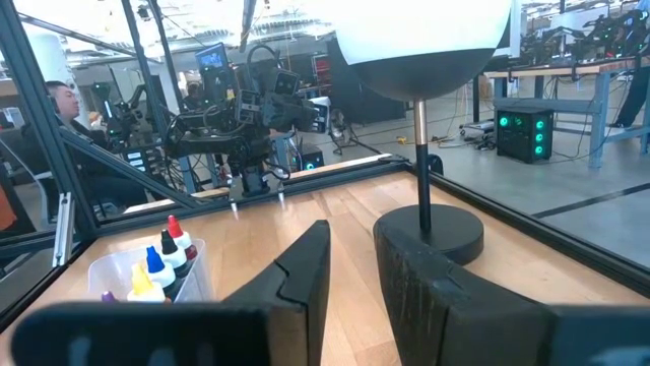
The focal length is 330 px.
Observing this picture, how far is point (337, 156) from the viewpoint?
3571 mm

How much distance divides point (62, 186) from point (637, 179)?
12.286ft

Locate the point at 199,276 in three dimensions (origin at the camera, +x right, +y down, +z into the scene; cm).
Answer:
(-14.2, 10.5, 37.5)

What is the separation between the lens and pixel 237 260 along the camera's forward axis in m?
0.511

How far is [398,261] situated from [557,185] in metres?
3.409

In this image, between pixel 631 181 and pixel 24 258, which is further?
pixel 631 181

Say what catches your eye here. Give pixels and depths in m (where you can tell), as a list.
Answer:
- tray (123, 266): 0.413 m
- person (64, 102)

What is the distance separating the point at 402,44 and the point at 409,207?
0.915 ft

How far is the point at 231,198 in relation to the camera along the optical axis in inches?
29.14

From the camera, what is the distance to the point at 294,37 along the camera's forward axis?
3.952 m

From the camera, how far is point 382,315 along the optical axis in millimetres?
352

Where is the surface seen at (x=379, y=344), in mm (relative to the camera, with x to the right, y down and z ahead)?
(54, 154, 315)

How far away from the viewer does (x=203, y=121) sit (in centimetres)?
73.3

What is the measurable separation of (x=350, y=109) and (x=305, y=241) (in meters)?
4.588

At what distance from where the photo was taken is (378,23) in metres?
0.330

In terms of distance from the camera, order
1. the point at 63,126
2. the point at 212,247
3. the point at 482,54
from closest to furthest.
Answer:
the point at 482,54 → the point at 212,247 → the point at 63,126

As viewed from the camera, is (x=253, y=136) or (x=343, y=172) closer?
(x=253, y=136)

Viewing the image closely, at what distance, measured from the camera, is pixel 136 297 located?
27.5 centimetres
